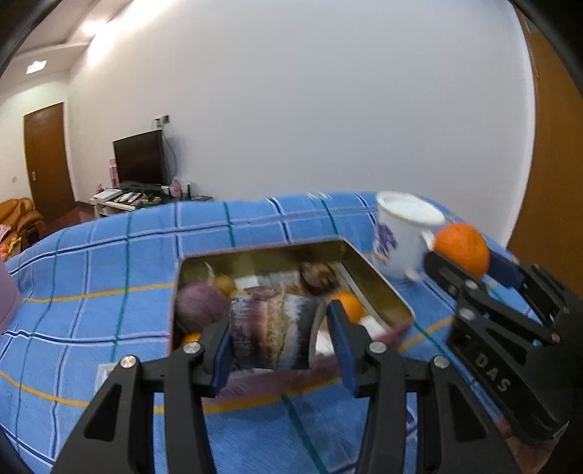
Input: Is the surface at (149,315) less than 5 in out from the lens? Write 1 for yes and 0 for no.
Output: 0
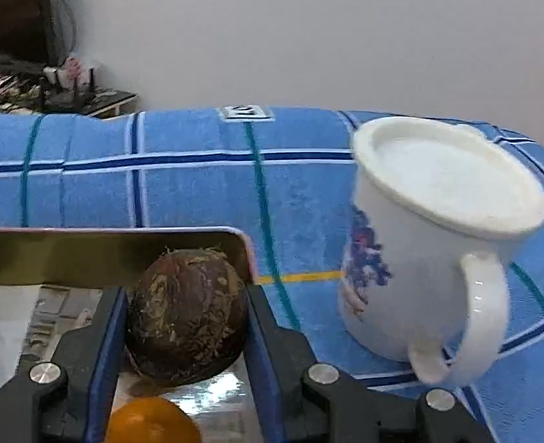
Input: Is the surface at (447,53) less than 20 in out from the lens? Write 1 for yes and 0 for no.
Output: 0
